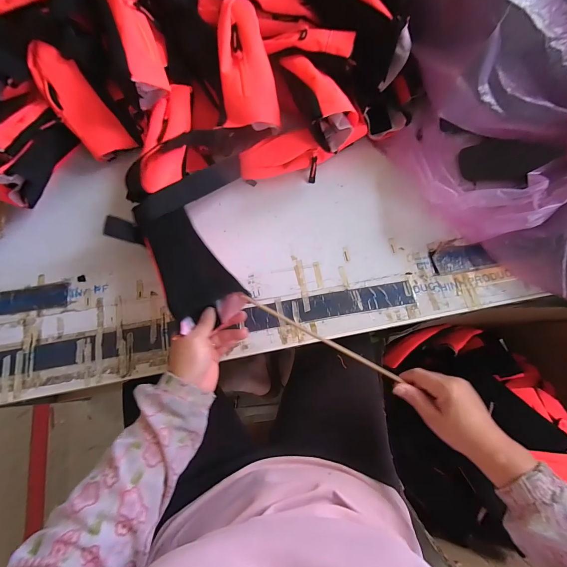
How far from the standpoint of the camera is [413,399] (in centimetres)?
37.9

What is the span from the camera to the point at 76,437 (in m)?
1.057

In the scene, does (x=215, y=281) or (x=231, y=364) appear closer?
(x=215, y=281)

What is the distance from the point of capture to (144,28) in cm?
46.5

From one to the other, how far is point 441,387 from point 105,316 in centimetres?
49.0

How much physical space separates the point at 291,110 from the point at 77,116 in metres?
0.357

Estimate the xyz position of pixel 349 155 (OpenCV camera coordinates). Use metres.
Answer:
(0.125, -0.243, 0.555)

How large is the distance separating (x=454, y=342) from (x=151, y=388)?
0.789 m

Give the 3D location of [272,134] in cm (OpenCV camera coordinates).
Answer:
(-1.9, -25.8, 50.5)

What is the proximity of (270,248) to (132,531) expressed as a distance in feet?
1.283

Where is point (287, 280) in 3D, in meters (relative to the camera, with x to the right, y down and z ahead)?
(0.007, -0.005, 0.488)

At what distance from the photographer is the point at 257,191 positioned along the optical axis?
53.4 cm

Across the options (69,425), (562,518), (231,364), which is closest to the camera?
(562,518)

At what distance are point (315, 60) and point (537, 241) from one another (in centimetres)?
46.4

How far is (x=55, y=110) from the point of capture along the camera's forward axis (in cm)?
47.9

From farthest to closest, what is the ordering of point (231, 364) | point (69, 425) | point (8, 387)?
point (69, 425)
point (231, 364)
point (8, 387)

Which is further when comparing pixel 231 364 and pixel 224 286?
pixel 231 364

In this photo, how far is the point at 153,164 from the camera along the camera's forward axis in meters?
0.448

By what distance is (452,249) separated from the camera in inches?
19.71

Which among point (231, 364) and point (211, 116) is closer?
point (211, 116)

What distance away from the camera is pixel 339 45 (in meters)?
0.475

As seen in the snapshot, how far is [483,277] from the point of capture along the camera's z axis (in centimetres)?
48.2

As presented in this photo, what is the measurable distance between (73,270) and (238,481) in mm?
415
